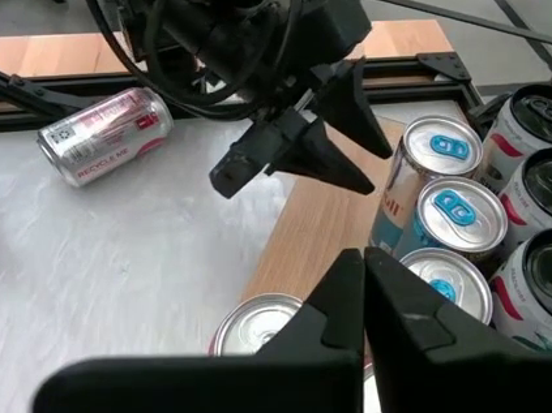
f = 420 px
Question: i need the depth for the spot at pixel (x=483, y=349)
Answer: approximately 2.3 inches

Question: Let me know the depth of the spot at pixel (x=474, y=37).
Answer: approximately 77.1 inches

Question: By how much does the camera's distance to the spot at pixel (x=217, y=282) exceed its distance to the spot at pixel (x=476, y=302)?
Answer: approximately 7.8 inches

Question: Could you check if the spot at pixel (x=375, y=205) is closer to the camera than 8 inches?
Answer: no

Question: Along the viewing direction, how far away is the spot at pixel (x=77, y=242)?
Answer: approximately 16.8 inches

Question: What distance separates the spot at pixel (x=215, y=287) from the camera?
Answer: approximately 15.6 inches

